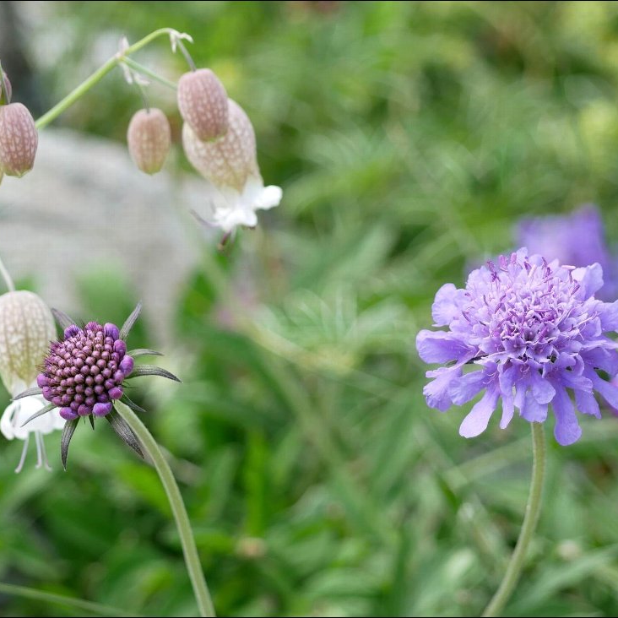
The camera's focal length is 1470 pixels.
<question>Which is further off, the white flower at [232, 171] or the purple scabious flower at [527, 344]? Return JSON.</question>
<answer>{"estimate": "white flower"}</answer>
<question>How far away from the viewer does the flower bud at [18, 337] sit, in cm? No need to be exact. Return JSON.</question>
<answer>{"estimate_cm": 23}</answer>
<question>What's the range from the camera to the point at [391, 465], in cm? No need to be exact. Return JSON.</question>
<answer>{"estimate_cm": 31}</answer>
